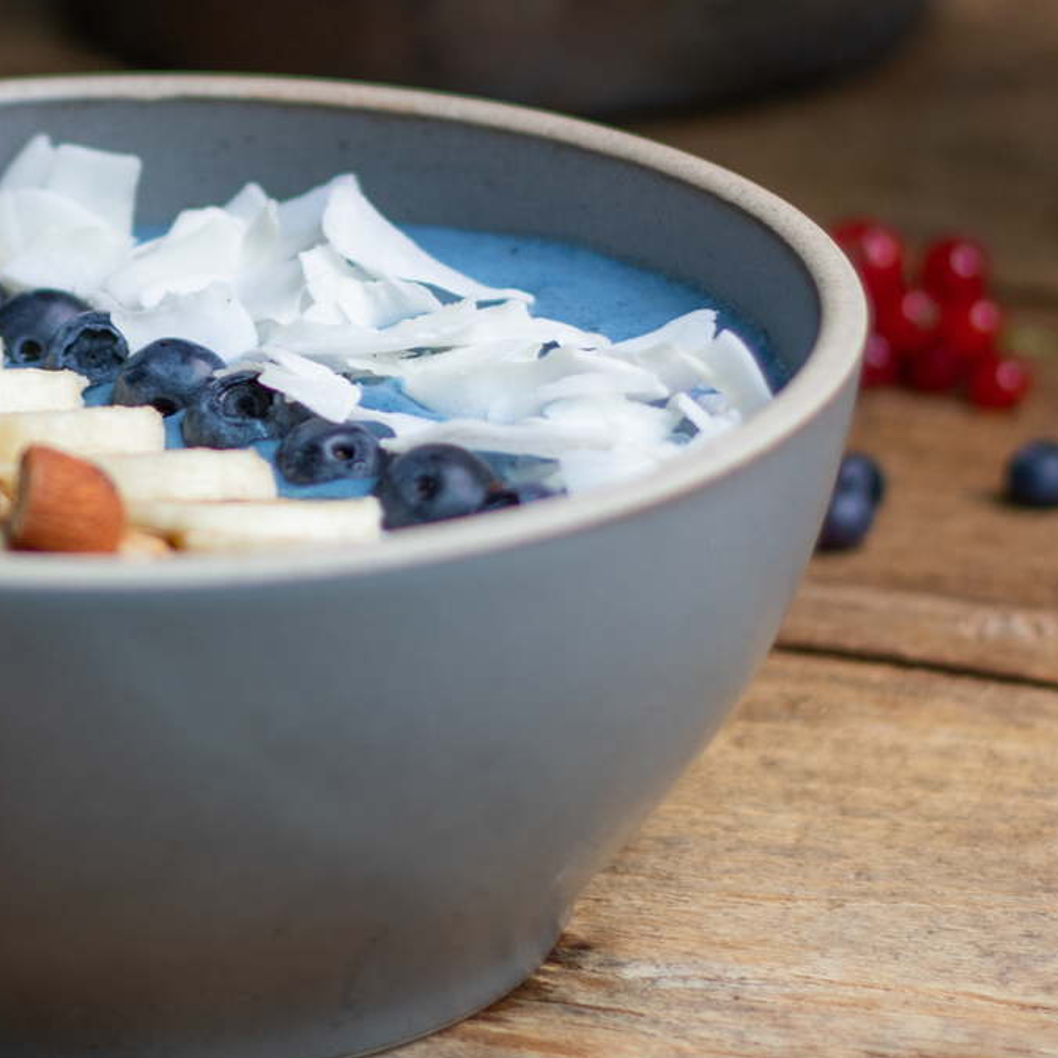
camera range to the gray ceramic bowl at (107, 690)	36.7 centimeters
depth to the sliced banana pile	41.1 centimeters
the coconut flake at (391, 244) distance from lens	47.2 centimeters
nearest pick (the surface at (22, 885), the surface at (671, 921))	the surface at (22, 885)
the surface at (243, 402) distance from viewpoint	43.1 centimeters
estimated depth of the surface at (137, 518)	39.2 centimeters
